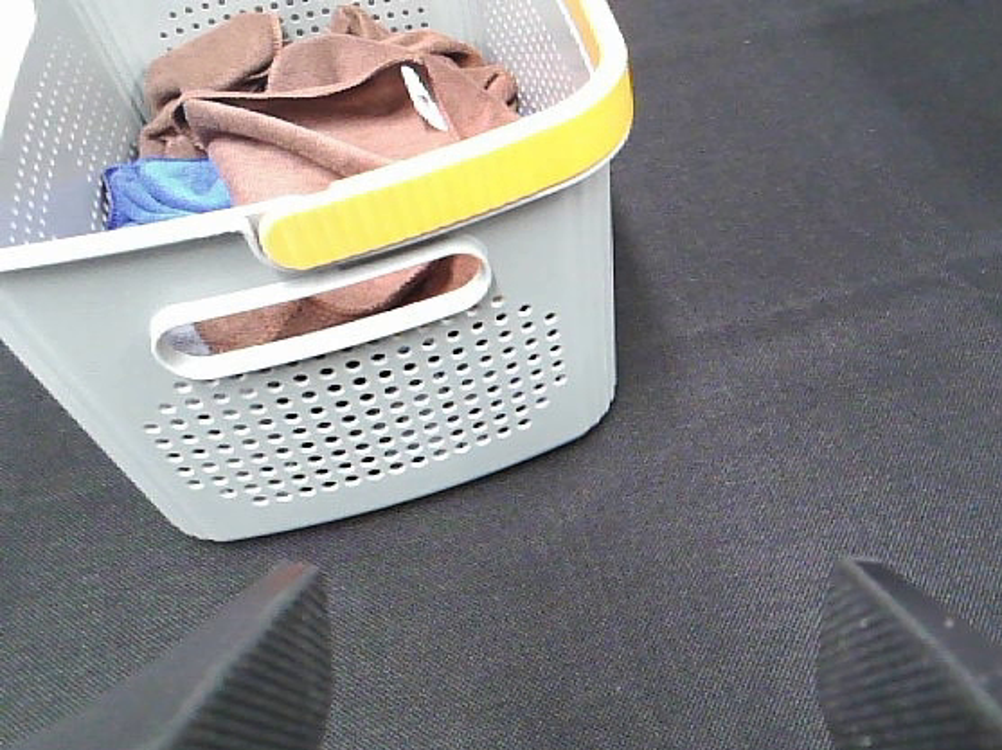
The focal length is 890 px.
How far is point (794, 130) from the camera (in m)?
0.598
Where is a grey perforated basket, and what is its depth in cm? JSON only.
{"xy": [387, 403], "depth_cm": 37.2}
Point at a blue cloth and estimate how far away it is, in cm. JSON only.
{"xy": [157, 186], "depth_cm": 48.3}
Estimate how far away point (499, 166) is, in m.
0.296
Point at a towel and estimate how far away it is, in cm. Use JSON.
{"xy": [342, 110], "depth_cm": 51.4}
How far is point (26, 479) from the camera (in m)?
0.463
